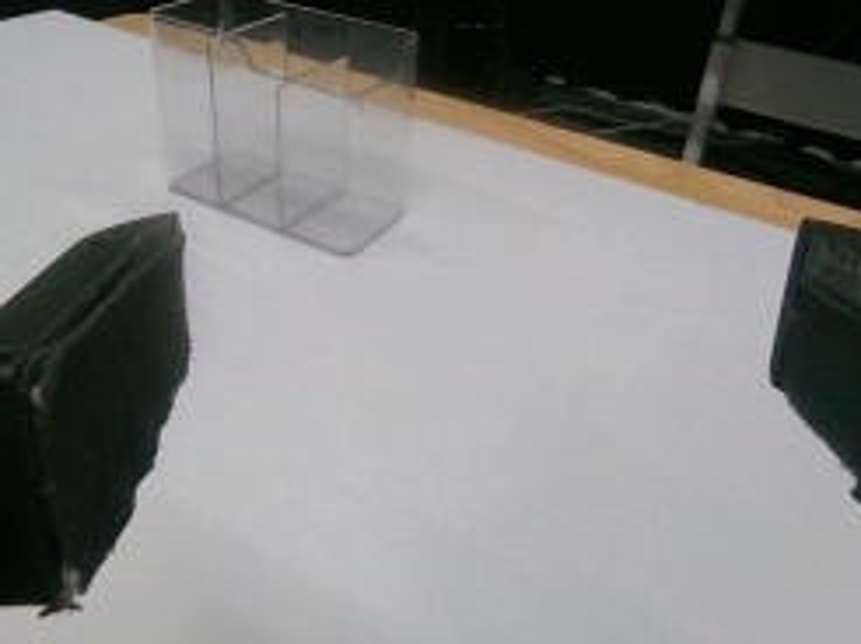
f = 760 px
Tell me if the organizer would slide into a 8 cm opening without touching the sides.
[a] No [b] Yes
[a] No
